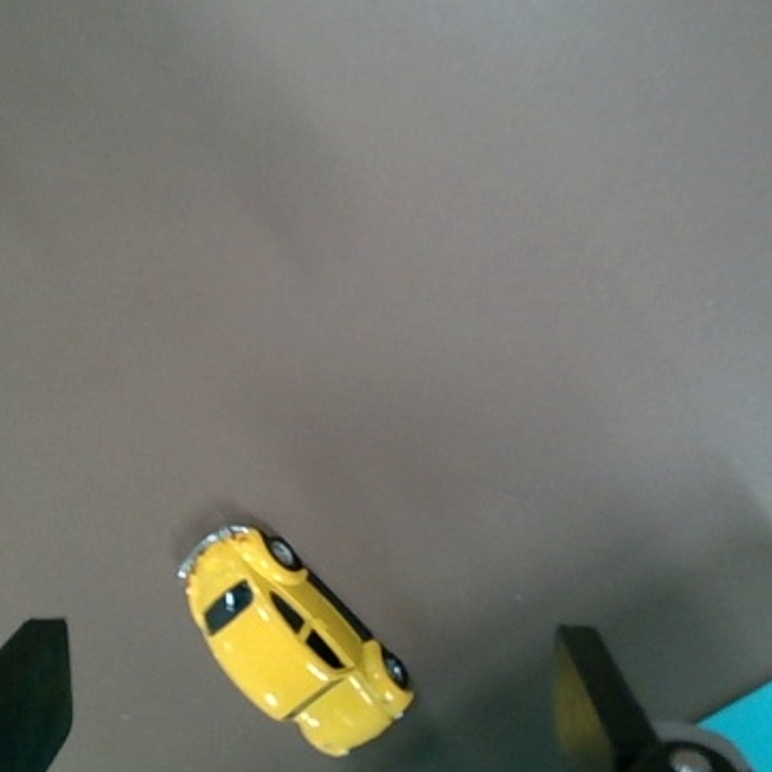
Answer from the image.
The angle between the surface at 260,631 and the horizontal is 9 degrees.
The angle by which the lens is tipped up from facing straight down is 16 degrees.
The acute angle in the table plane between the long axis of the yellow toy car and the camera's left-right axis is 49 degrees.
